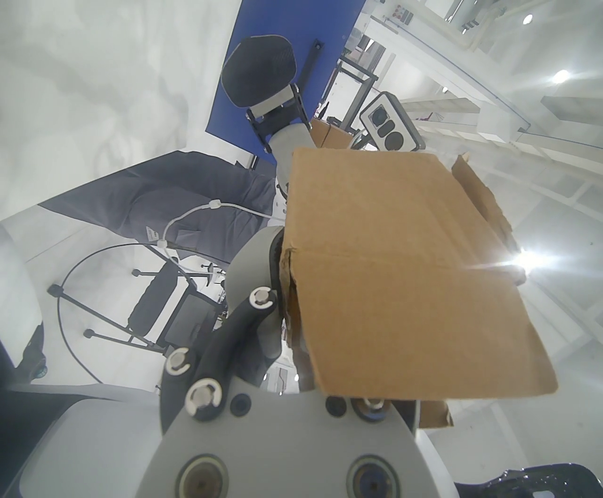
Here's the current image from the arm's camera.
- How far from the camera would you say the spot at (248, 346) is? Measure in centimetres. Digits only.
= 7.8
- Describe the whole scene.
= A brown cardboard box fills much of the view in front of a grey mechanical gripper. Behind it are a blue panel, dark grey fabric, a black folding chair and loose cables. The room is bright, with white surfaces and ceiling lights, and it appears tilted.
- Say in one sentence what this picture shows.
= A tilted wrist-camera view shows a cardboard box close to a grey robot gripper in a bright white indoor space.
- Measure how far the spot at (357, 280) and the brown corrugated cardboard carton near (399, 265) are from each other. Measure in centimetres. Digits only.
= 1.7
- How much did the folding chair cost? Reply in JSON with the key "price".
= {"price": "cannot tell from the photo"}
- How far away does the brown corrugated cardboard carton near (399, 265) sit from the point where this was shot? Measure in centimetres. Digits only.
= 7.8
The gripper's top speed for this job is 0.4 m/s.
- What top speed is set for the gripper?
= 0.4 m/s
